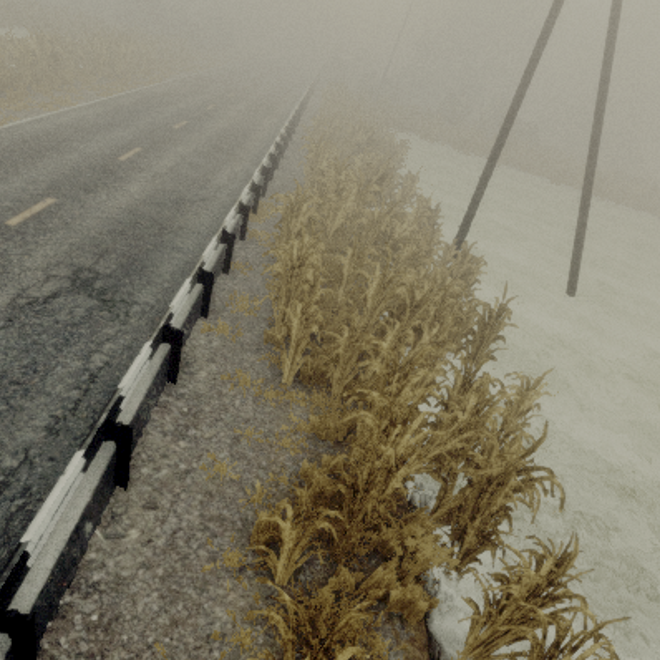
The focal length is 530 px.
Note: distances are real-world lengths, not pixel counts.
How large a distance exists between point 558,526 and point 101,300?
308 inches

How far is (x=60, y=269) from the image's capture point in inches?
354

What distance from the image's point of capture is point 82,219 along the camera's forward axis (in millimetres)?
10917

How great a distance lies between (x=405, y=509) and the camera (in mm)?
6815

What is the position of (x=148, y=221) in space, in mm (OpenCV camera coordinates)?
(-4037, -2409, 11794)

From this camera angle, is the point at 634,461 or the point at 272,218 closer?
the point at 634,461

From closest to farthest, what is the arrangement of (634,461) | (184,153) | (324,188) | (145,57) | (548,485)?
(548,485) → (634,461) → (324,188) → (184,153) → (145,57)

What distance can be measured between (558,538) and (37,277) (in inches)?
351

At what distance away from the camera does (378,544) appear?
5915mm

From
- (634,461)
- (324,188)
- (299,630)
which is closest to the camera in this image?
(299,630)

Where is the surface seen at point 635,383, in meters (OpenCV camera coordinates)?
(7.46, 1.32, 12.95)

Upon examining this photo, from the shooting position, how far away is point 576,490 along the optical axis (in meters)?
8.69

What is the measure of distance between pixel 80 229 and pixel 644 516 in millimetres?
11365

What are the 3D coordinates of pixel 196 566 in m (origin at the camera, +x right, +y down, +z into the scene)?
(-1.32, 2.33, 5.22)

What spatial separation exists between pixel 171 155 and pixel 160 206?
4886 millimetres

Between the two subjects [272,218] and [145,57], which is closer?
[272,218]

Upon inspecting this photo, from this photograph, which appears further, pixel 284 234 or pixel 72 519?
pixel 284 234

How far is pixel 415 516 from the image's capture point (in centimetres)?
639
